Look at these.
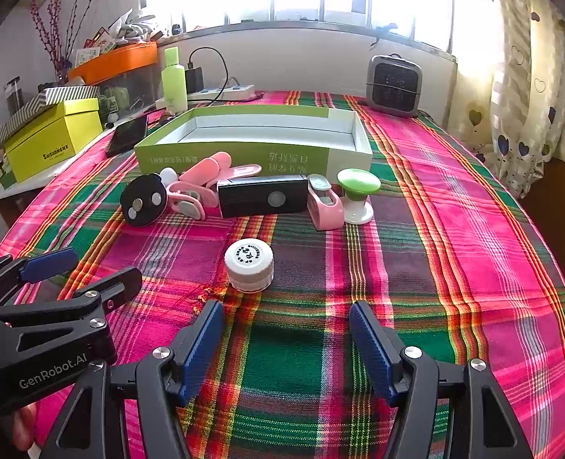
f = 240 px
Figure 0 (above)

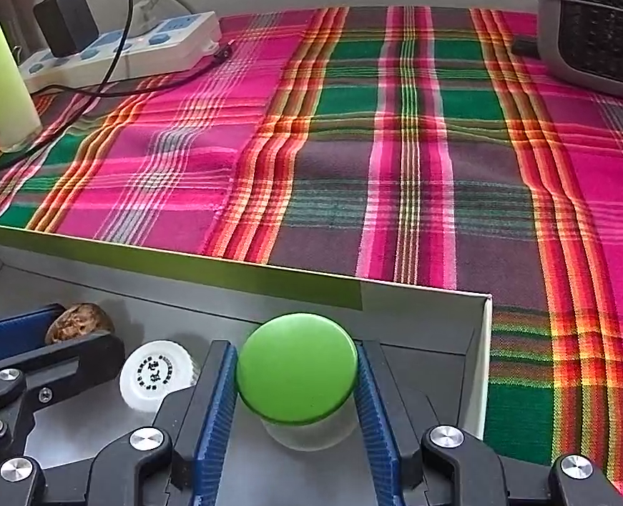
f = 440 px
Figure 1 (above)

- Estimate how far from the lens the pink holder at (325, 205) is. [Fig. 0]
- 15.8 centimeters
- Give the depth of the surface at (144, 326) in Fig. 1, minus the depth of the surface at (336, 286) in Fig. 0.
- 3.1 centimeters
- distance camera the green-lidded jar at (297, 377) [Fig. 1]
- 11.3 centimeters
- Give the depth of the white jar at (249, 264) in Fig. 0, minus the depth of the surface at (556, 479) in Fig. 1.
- 6.1 centimeters
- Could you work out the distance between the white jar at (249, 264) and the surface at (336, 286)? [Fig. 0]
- 5.2 centimeters
